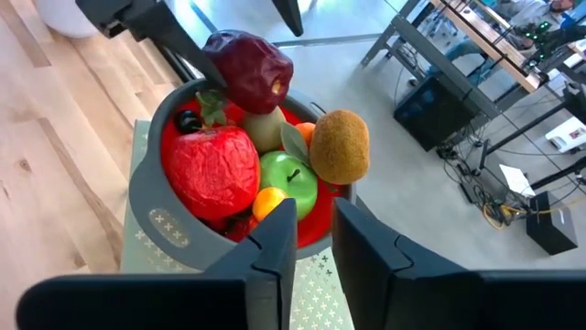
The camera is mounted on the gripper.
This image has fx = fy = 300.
Is the breadth of the red apple @ 212,170 smaller than 14 cm? Answer yes or no.

Yes

Give the depth of the brown kiwi relative to the camera. Report lengths in centimetres.

About 27.3 cm

The green apple @ 291,179 from the maroon fruit @ 249,68, distance? Report lengths in centimetres.

About 10.8 cm

Which is nearer to the camera, would you say: the maroon fruit or the green apple @ 291,179?

The maroon fruit

